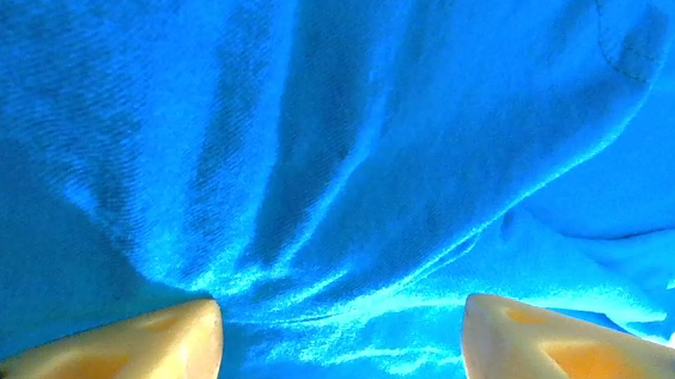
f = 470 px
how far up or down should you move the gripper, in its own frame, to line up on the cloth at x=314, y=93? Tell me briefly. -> You'd move 4 cm up.
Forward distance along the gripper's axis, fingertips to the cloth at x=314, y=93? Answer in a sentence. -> Along where the gripper points, the separation between its tips and the cloth at x=314, y=93 is 1 cm.
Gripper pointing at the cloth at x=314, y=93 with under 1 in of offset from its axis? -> no
